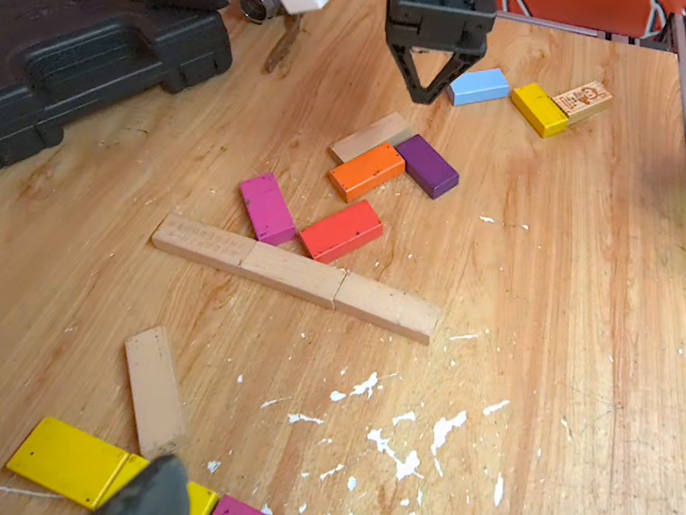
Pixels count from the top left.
lens-to-surface at x=281, y=325 distance: 40.7 cm
range to the surface at x=263, y=439: 36.6 cm
the surface at x=524, y=178 depth value: 46.2 cm
